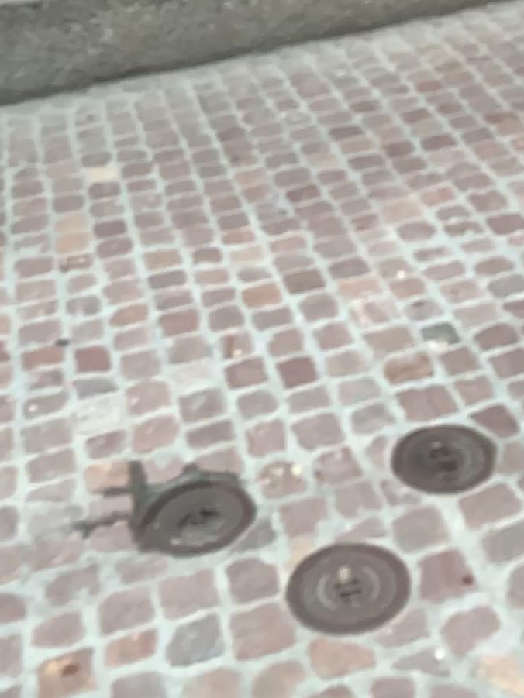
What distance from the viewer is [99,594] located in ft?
7.15

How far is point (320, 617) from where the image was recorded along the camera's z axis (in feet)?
6.79

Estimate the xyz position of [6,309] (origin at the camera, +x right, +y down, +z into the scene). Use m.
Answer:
(-0.61, -0.10, 2.97)

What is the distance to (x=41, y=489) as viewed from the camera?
2.43 m

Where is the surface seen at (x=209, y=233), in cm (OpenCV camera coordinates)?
(-13, -30, 315)

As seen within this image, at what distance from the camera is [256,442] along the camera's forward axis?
246 centimetres

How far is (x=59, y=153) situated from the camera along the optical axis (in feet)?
12.0

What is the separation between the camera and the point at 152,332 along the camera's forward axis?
2.81m

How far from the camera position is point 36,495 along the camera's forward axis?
2422mm

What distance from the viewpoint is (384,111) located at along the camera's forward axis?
361cm

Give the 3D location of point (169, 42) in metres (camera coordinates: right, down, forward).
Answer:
(-0.31, -1.02, 4.02)

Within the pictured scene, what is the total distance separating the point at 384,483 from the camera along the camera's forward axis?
231 cm

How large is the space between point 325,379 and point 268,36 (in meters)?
1.87
